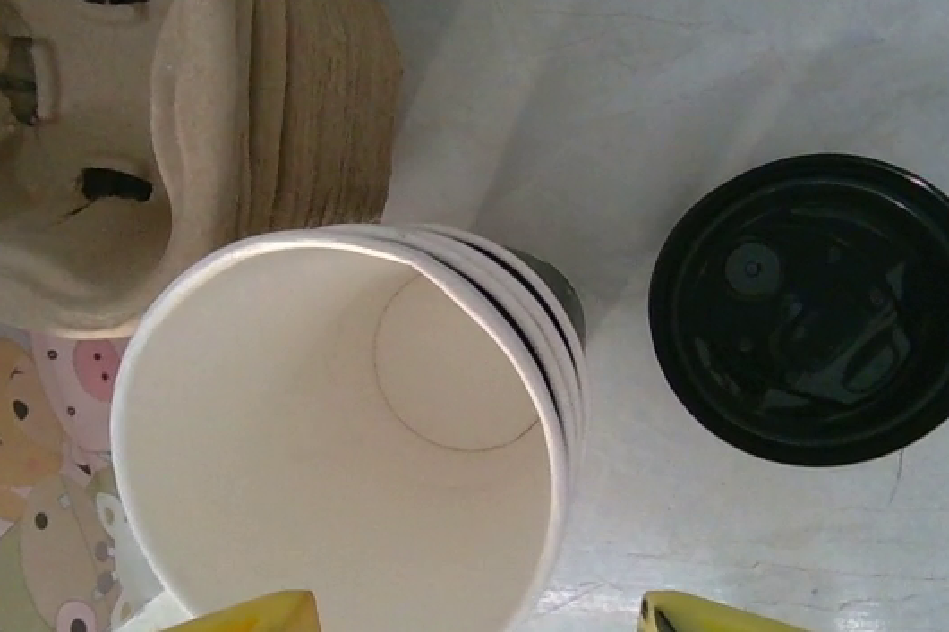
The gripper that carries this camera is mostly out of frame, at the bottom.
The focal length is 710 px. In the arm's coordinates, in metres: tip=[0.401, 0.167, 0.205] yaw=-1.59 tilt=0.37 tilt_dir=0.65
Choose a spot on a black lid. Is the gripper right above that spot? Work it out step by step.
Black lid: pixel (826, 292)
Going straight down, the gripper lands at: (588, 369)
Error right in the image ~ 0.075 m
Error up in the image ~ 0.033 m
Image right, in the arm's axes = (cos(yaw), sin(yaw)) = (cos(-1.59), sin(-1.59)) = (-0.019, -1.000)
Image up, in the arm's axes = (-sin(yaw), cos(yaw)) = (1.000, -0.019)
Move = error right * image right + error up * image up = 0.075 * (-0.019, -1.000) + 0.033 * (1.000, -0.019) = (0.032, -0.076) m
New position = tip + move = (0.401, 0.167) + (0.032, -0.076) = (0.433, 0.091) m
Length of the move = sqrt(0.032**2 + (-0.076)**2) = 0.082 m
Lined up (within 0.02 m)? 0.082 >= 0.02, so no
